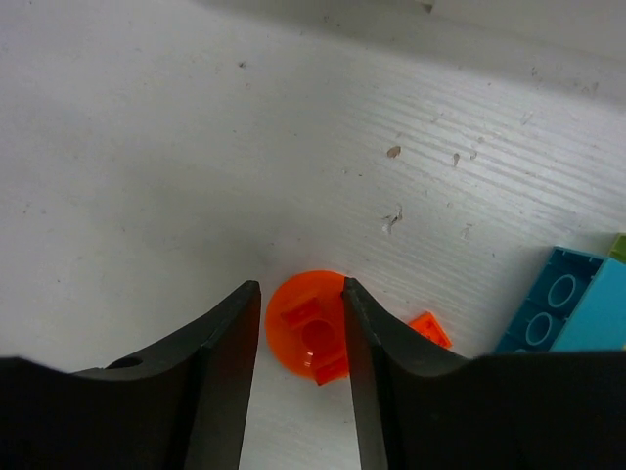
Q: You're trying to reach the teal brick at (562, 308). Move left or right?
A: right
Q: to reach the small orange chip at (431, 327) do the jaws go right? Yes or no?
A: Yes
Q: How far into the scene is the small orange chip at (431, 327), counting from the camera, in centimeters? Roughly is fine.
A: 16
